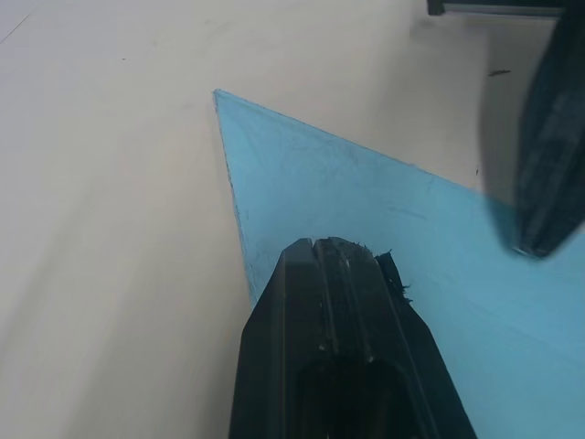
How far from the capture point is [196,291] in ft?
0.317

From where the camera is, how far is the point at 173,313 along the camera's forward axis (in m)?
0.094

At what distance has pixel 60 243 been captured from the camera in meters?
0.109

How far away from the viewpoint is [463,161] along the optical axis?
0.107 m

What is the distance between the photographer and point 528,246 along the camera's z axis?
86mm

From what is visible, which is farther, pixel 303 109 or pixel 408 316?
pixel 303 109

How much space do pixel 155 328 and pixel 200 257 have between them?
0.072 feet

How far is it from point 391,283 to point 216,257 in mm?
52

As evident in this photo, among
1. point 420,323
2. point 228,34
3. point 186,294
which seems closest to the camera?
point 420,323

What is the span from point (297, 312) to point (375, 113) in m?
0.083

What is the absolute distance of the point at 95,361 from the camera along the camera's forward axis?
0.091m

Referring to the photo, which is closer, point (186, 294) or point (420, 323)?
point (420, 323)

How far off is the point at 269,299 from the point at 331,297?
0.012 metres

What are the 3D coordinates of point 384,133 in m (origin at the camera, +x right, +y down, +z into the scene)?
(0.030, -0.028, 0.116)

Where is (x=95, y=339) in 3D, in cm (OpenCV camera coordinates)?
(-5.2, 3.2, 9.3)

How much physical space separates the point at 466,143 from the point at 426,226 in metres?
0.033

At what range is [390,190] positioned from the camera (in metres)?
0.104

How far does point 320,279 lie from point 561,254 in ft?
0.218

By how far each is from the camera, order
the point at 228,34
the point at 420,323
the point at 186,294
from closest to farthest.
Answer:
the point at 420,323
the point at 186,294
the point at 228,34

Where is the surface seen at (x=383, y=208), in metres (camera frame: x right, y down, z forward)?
(0.026, -0.003, 0.103)

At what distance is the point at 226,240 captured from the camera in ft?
0.341

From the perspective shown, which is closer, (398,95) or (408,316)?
(408,316)

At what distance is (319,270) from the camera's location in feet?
0.231
